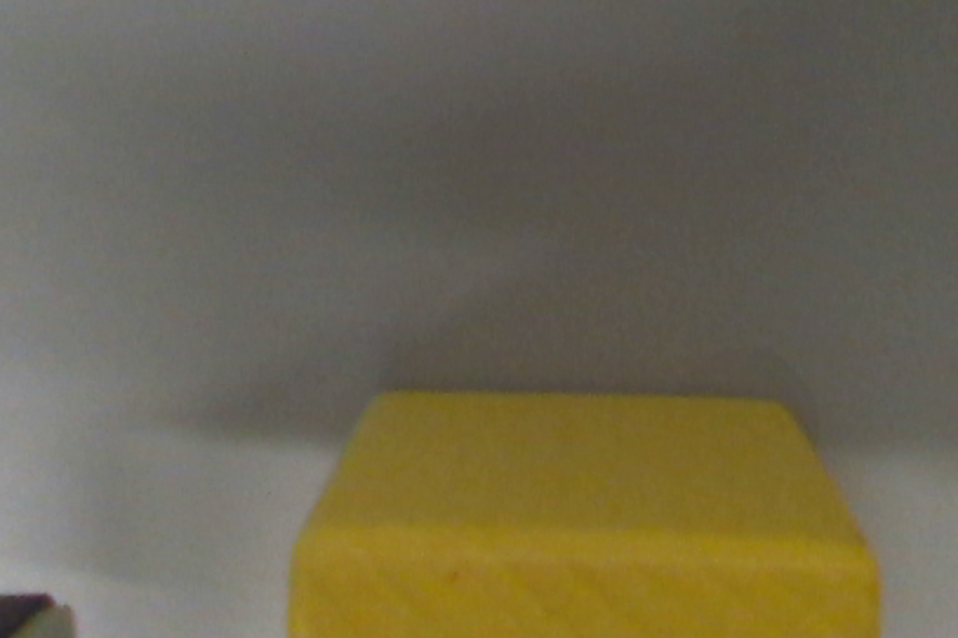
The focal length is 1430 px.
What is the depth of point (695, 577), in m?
0.11
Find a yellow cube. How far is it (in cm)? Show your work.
Location: (486, 523)
Edge pixels: (307, 526), (855, 526)
Size in pixels = 855 - 307 = 548 px
Physical size ~ 4.3 cm
Distance from the camera = focal length * physical size / size in pixels = 1430 * 4.3 / 548 = 11.2 cm
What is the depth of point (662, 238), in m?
0.15
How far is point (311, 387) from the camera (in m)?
0.15
